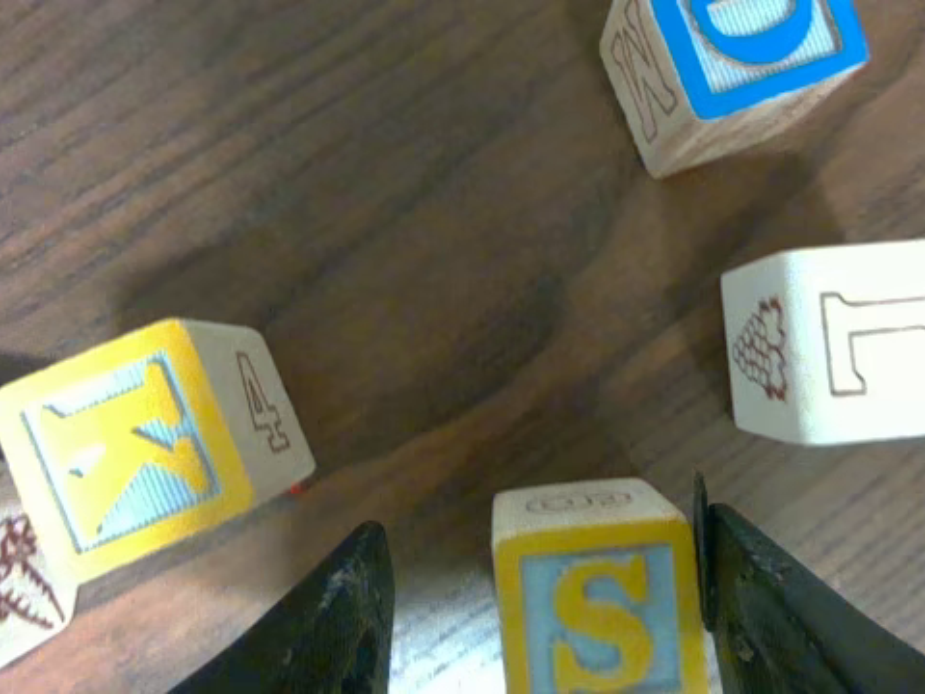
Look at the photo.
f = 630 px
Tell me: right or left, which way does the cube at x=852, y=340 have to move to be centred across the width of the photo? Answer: left
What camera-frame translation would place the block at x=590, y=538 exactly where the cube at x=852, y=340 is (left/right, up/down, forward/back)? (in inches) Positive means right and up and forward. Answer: +1.6, +1.2, +0.1
